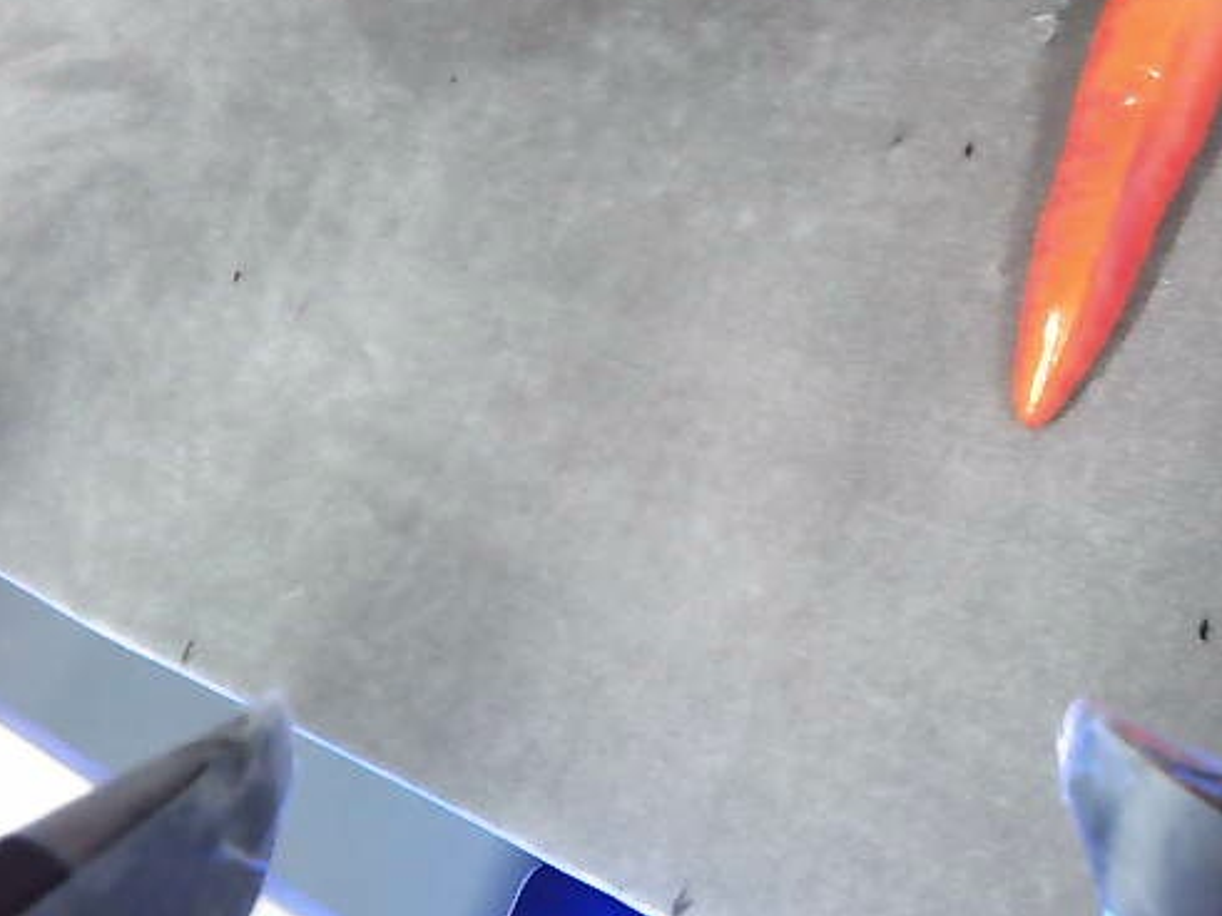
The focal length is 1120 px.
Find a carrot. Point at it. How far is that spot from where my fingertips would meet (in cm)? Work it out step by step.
Where the fingertips would meet: pixel (685, 733), depth ≈ 13.4 cm
Carrot: pixel (1178, 11), depth ≈ 30.3 cm
Forward = object depth - fingertip depth = 30.3 - 13.4 = 16.9 cm
Right of the fingertips ≈ 13.2 cm
Down from the fingertips ≈ -16.2 cm
Total distance = √(forward² + right² + down²) = √(16.9² + 13.2² + (-16.2)²) = 26.9 cm
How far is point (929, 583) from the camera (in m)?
0.32
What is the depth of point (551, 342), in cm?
39.6
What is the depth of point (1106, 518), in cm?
30.9
